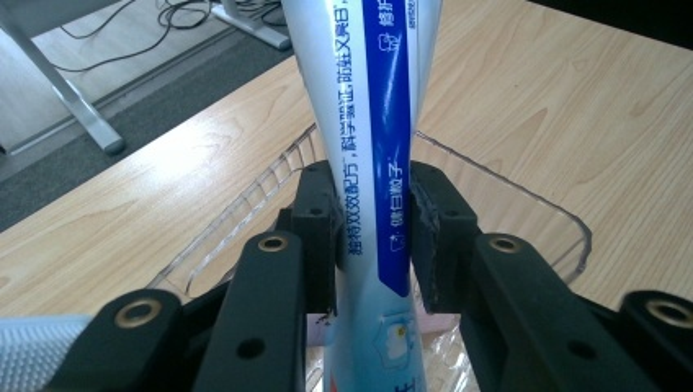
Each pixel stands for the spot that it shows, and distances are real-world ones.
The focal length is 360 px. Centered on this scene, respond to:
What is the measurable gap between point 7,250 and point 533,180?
35.4cm

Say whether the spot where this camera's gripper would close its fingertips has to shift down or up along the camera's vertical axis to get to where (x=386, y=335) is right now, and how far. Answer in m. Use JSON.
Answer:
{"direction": "down", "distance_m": 0.032}

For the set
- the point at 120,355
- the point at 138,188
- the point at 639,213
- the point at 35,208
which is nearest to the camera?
the point at 120,355

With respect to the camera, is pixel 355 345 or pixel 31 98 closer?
pixel 355 345

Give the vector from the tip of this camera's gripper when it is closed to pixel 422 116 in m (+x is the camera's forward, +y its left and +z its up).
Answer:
(0.173, -0.051, 0.066)

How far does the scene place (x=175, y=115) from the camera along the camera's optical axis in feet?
4.028

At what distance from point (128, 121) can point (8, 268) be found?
117.6 cm

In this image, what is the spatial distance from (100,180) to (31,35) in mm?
1273

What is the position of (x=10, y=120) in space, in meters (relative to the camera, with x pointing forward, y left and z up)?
(1.254, 1.195, 0.272)

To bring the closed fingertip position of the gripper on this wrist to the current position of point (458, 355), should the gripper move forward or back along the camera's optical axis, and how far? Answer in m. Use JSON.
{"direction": "forward", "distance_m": 0.068}

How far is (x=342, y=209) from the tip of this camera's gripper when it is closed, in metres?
0.025

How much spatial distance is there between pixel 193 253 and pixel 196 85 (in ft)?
4.171

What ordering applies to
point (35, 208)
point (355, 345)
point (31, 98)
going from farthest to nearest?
point (31, 98) > point (35, 208) > point (355, 345)

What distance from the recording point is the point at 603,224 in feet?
0.718

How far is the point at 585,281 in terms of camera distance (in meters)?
0.199

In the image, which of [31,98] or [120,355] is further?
[31,98]

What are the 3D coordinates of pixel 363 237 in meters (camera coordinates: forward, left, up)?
(0.087, -0.004, -0.010)

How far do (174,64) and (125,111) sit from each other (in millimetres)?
286

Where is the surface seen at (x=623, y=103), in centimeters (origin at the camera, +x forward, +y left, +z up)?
(28.0, -22.0, 7.4)

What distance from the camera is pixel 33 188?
1071mm

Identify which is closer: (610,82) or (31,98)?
(610,82)

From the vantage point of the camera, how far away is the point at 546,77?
0.304m

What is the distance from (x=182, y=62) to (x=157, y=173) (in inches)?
53.31

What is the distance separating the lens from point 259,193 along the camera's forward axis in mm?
245

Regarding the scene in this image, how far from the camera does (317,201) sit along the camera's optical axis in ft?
0.279

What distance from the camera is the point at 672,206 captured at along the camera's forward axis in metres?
0.223

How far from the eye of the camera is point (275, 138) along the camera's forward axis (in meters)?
0.279
